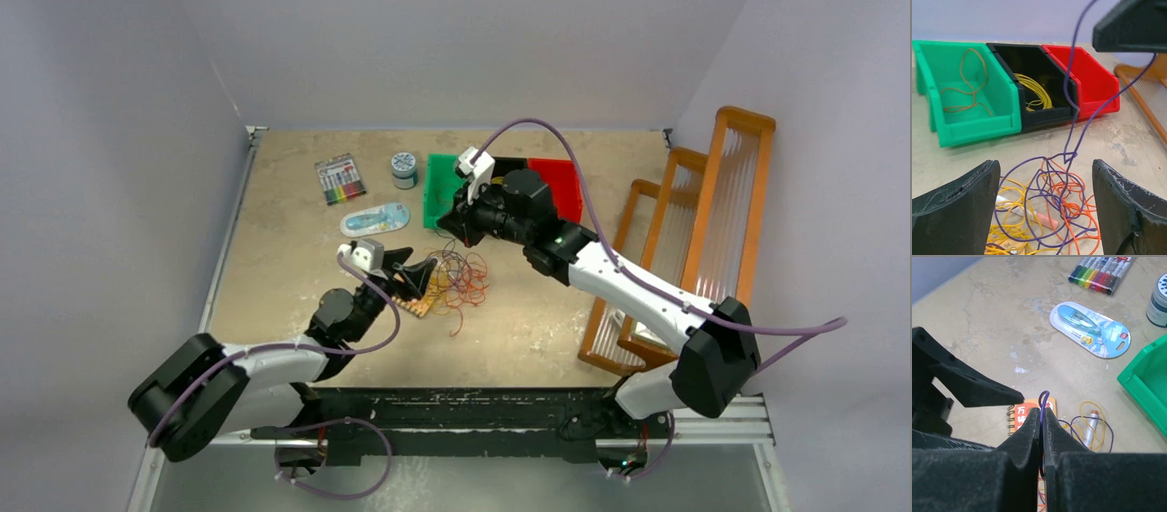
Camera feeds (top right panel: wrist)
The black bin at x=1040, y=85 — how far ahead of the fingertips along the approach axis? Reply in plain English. The forward distance from the fingertips along the tool axis to the black bin at x=1040, y=85 is 0.328 m.
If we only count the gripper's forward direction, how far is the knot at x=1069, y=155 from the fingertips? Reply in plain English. The gripper's remaining advance to be level with the knot at x=1069, y=155 is 0.154 m.
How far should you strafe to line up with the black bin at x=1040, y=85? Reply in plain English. To be in line with the black bin at x=1040, y=85, the fingertips should slide 0.028 m left.
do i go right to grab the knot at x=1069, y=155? Yes.
